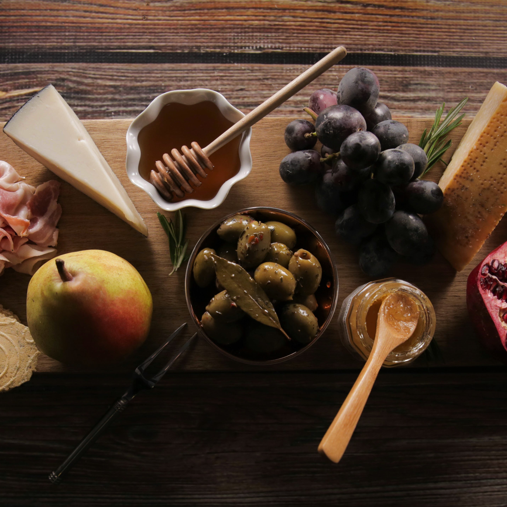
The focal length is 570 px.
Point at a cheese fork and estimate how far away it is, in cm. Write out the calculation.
Position in the image: (123, 402)
Edges: (51, 481), (185, 322)
Size in pixels = √((185 - 51)² + (481 - 322)²) = 208 px
Physical size ≈ 14.9 cm
Distance from the camera = focal length × physical size / size in pixels = 570 × 14.9 / 208 = 40.8 cm
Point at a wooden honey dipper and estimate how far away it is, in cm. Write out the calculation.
Position in the image: (198, 157)
Edges: (156, 188), (343, 49)
Size in pixels = √((343 - 156)² + (188 - 49)²) = 233 px
Physical size ≈ 15.1 cm
Distance from the camera = focal length × physical size / size in pixels = 570 × 15.1 / 233 = 36.9 cm
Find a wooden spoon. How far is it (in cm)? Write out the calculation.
Position in the image: (385, 341)
Edges: (326, 457), (408, 296)
Size in pixels = √((408 - 326)² + (457 - 296)²) = 181 px
Physical size ≈ 11.1 cm
Distance from the camera = focal length × physical size / size in pixels = 570 × 11.1 / 181 = 35.0 cm
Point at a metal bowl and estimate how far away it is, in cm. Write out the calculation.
Position in the image: (320, 294)
Edges: (198, 326), (328, 250)
Size in pixels = √((328 - 198)² + (326 - 250)²) = 151 px
Physical size ≈ 9.7 cm
Distance from the camera = focal length × physical size / size in pixels = 570 × 9.7 / 151 = 36.6 cm
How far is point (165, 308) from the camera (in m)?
0.407
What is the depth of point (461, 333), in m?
0.408
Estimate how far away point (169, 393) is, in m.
0.438
